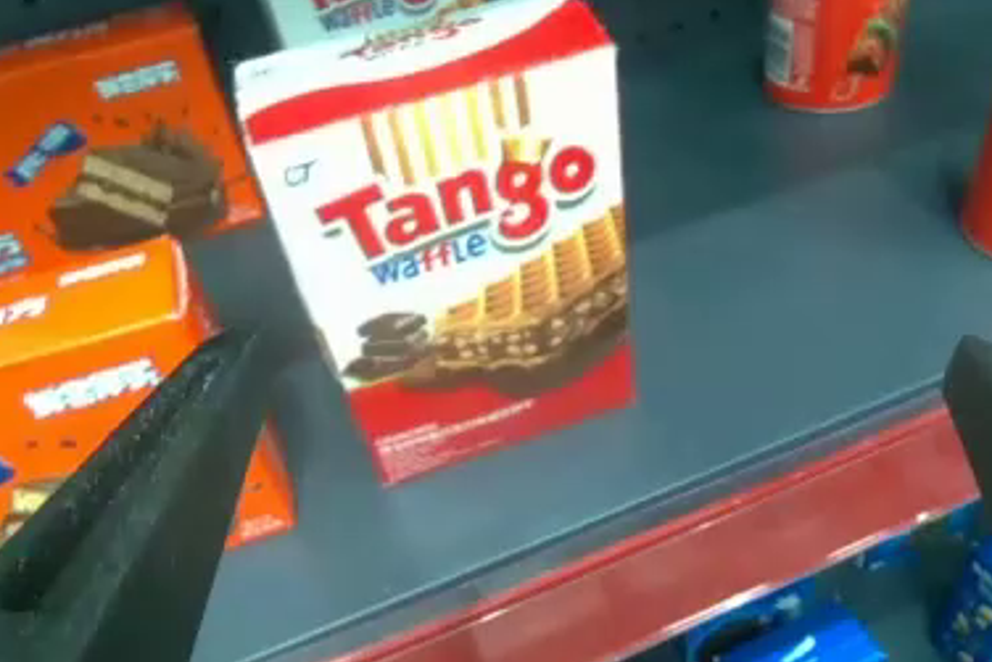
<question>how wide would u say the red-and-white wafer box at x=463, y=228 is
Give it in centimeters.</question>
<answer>The red-and-white wafer box at x=463, y=228: about 9.9 centimeters.</answer>
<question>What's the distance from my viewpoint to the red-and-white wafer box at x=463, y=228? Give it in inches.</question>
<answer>Approximately 9.7 inches.</answer>
